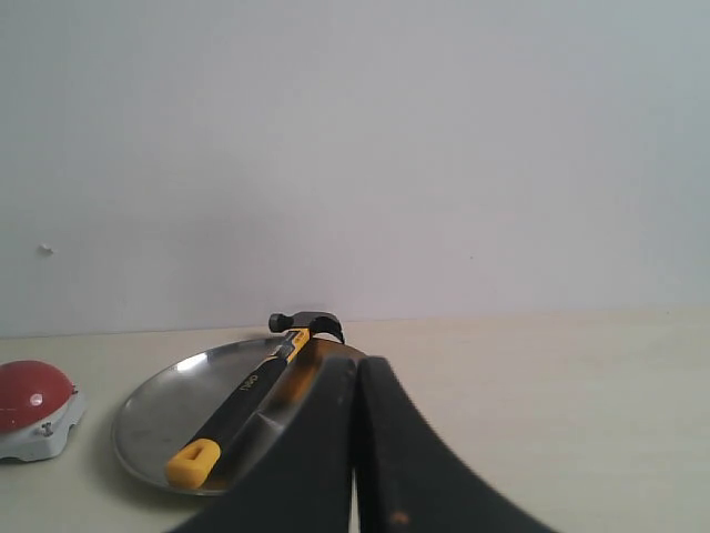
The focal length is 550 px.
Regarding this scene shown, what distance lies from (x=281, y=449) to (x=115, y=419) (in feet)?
1.692

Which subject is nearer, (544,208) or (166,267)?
(544,208)

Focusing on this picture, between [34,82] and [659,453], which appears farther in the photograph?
[34,82]

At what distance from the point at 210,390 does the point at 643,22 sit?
1.950 feet

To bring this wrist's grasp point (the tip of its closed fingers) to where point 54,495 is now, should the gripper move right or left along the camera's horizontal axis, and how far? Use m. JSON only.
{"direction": "left", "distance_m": 0.248}

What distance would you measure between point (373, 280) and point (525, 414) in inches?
10.13

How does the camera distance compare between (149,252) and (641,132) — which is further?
(149,252)

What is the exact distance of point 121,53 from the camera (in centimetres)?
61.5

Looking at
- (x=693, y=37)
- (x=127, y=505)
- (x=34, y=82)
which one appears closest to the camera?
(x=127, y=505)

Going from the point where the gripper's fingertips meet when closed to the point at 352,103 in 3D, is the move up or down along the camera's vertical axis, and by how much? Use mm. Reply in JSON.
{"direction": "up", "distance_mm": 193}

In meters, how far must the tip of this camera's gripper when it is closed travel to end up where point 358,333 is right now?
0.581

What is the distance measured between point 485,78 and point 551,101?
78 mm

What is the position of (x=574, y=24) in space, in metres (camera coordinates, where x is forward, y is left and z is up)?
(0.577, -0.231, 0.229)

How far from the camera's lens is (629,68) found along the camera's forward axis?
588 mm

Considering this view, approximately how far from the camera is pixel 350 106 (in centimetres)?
62.0

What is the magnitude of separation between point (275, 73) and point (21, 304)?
47.2cm

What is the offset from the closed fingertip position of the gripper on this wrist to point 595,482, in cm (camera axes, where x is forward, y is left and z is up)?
(30.3, -18.4, -14.8)

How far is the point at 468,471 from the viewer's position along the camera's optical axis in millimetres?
76

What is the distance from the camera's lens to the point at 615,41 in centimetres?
58.0

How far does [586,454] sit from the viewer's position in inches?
17.84

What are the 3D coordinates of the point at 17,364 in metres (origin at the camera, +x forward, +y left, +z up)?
(0.526, 0.320, -0.114)

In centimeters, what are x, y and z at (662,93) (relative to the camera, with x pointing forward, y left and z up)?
(59.4, -33.3, 16.2)

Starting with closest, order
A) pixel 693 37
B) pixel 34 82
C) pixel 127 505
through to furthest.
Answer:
pixel 127 505 → pixel 693 37 → pixel 34 82

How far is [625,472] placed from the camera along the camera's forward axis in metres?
0.431

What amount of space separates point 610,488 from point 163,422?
396mm

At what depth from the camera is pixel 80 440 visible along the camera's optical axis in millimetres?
526

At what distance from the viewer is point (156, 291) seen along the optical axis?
2.380ft
